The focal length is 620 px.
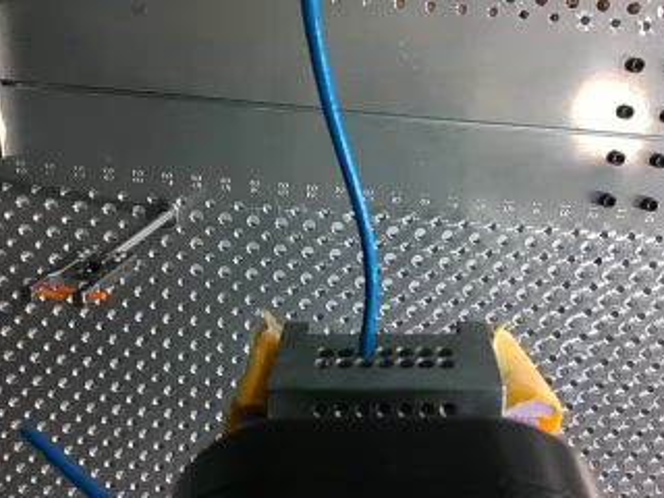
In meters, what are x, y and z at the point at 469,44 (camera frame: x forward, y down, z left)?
(0.407, -0.133, -0.090)

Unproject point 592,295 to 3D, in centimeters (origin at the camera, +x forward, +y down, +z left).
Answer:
(45.1, 3.4, -19.3)

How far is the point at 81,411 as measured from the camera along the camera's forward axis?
1.643 ft

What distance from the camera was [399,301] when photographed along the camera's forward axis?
461mm

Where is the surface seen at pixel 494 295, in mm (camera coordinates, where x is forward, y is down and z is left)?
(457, 35, -121)

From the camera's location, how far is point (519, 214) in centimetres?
43.7

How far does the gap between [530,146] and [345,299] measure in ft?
0.56

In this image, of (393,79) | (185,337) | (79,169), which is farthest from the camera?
(185,337)

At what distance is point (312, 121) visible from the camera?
427 millimetres

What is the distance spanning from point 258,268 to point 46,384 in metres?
0.19

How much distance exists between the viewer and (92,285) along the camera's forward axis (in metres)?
0.30

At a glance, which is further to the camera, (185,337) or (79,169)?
(185,337)

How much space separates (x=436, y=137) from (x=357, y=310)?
139mm

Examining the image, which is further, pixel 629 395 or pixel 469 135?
pixel 629 395

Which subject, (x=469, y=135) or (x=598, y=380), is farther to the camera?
(x=598, y=380)

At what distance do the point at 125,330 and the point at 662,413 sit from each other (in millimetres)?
421

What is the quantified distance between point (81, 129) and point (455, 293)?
0.930ft

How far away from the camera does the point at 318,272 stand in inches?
18.03

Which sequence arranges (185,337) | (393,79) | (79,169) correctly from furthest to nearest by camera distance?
(185,337), (79,169), (393,79)

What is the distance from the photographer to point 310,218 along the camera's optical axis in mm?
447

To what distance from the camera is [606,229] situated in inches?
17.17

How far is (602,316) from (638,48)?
0.620ft

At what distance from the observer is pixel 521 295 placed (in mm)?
457
